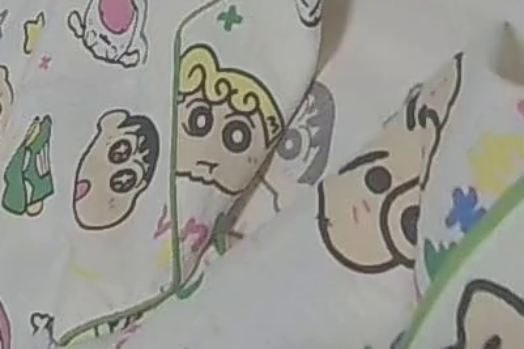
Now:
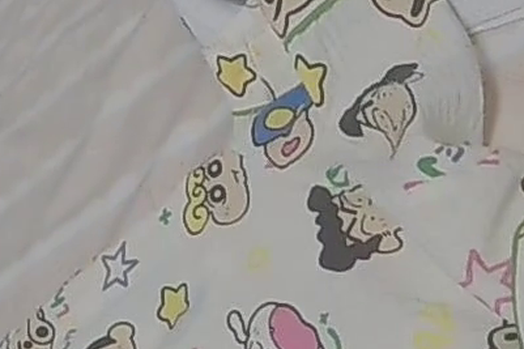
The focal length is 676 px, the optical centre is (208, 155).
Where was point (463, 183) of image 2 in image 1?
out of view
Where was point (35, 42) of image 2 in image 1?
out of view
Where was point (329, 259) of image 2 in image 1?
out of view
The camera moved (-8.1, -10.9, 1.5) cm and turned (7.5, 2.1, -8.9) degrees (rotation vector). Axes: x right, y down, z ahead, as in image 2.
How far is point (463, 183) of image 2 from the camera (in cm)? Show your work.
In image 1: out of view, so can't triangulate
Depth by eye ≈ 22.1 cm
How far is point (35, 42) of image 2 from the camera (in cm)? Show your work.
In image 1: out of view, so can't triangulate
Depth by eye ≈ 63.4 cm
